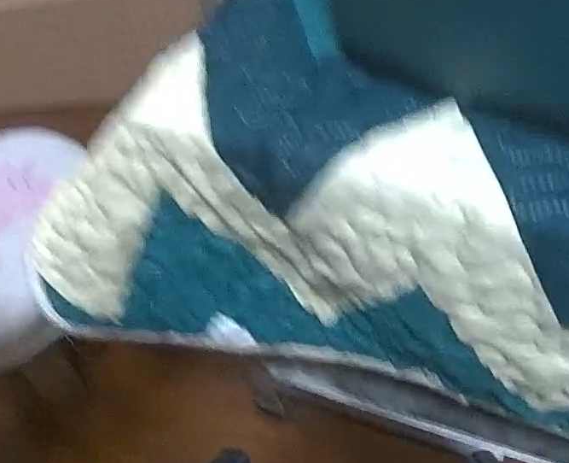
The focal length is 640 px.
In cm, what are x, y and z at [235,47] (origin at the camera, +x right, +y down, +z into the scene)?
(-2.7, -9.5, 31.7)

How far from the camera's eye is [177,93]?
0.301 meters

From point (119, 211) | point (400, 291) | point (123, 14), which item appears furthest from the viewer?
point (123, 14)

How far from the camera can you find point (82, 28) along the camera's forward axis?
2.683 ft

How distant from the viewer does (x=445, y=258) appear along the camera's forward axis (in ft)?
0.857

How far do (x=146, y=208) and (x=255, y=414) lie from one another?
1.106 ft

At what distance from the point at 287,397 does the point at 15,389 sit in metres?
0.326

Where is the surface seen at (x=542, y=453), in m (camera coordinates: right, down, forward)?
(0.195, 0.167, 0.431)

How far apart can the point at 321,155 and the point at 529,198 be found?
8.8cm

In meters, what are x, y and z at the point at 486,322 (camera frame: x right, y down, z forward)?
(0.092, 0.041, 0.277)

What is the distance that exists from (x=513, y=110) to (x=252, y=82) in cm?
12.1

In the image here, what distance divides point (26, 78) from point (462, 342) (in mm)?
832

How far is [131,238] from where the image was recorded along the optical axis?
34.5 cm

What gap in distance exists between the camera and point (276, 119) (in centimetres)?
28.0

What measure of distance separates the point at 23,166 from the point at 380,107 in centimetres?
46.1

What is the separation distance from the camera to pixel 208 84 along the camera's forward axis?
0.988ft

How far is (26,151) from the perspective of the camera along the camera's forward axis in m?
0.627

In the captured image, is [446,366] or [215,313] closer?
[446,366]

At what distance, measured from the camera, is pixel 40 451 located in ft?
2.002

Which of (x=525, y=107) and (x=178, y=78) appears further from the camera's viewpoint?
(x=178, y=78)

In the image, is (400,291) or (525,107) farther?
(400,291)

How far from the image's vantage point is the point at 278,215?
29.4cm

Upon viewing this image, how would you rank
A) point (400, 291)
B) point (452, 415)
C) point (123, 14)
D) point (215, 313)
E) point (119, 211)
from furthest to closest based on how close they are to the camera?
point (123, 14), point (452, 415), point (215, 313), point (119, 211), point (400, 291)
